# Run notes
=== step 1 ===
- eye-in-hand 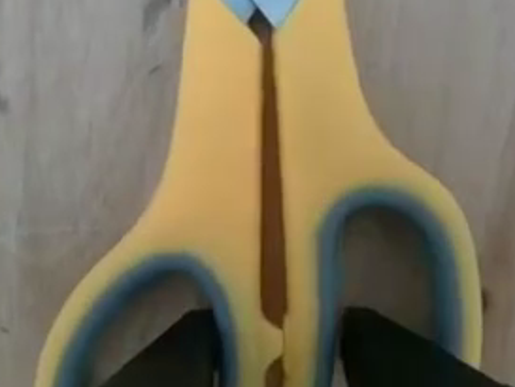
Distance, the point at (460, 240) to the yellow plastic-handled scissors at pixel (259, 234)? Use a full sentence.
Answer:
A straight line from the point at (460, 240) to the yellow plastic-handled scissors at pixel (259, 234) would be 33 millimetres long.
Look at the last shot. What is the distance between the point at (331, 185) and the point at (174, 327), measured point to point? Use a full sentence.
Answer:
From the point at (331, 185) to the point at (174, 327) it is 33 millimetres.
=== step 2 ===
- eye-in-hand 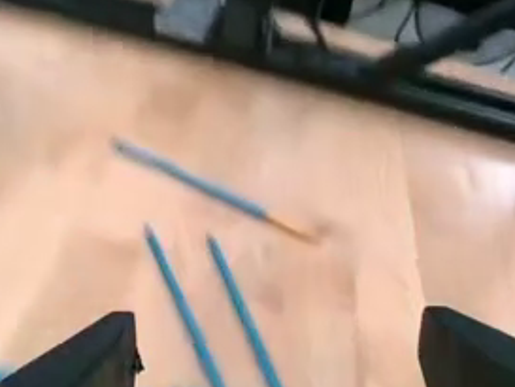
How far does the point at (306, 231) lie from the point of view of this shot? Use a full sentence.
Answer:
The point at (306, 231) sits 437 millimetres from the camera.
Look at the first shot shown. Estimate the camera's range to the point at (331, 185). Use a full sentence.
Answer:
The depth of the point at (331, 185) is 97 millimetres.
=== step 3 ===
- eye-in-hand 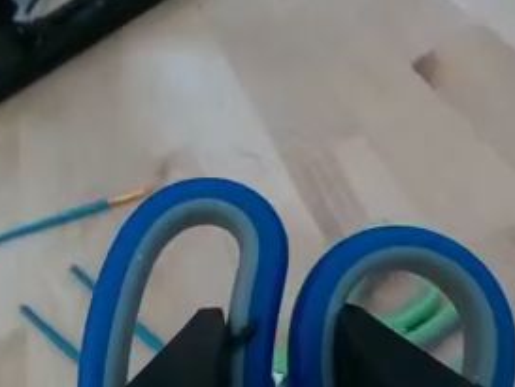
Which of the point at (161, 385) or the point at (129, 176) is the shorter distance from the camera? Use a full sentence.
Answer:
Of the point at (161, 385) and the point at (129, 176), the shallower in depth is the point at (161, 385).
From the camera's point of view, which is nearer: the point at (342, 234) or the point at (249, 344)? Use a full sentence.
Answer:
Of the point at (342, 234) and the point at (249, 344), nearest the camera position is the point at (249, 344).
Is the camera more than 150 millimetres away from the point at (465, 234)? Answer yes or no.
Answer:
Yes
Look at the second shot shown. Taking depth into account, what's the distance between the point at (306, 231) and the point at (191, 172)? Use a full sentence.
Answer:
The segment joining the point at (306, 231) and the point at (191, 172) has a length of 96 millimetres.
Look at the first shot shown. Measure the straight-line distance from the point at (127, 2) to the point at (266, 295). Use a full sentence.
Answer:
The point at (127, 2) and the point at (266, 295) sit about 52 millimetres from each other.
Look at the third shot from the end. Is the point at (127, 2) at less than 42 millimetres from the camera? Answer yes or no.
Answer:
No
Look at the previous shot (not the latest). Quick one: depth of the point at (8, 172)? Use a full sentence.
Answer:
The distance between the lens and the point at (8, 172) is 410 millimetres.
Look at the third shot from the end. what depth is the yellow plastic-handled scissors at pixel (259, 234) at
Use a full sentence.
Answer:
Measured from the camera, the yellow plastic-handled scissors at pixel (259, 234) are 97 millimetres away.
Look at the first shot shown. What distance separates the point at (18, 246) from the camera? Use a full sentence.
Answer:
As far as I can tell, the point at (18, 246) is 101 millimetres from the camera.
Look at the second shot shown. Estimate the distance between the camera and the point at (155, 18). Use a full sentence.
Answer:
The point at (155, 18) sits 613 millimetres from the camera.
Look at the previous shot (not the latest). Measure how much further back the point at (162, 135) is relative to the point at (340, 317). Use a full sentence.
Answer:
The point at (162, 135) is more remote from the camera than the point at (340, 317) by 114 millimetres.
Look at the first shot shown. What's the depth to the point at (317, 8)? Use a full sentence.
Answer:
The point at (317, 8) sits 96 millimetres from the camera.
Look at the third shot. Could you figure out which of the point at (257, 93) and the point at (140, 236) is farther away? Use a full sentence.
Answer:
Between the point at (257, 93) and the point at (140, 236), the more distant from the lens is the point at (257, 93).
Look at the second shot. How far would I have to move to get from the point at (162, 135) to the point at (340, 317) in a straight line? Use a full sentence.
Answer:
As the crow flies, the point at (162, 135) to the point at (340, 317) is 211 millimetres.
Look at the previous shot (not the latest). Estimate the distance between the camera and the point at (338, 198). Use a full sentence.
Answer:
The point at (338, 198) sits 479 millimetres from the camera.
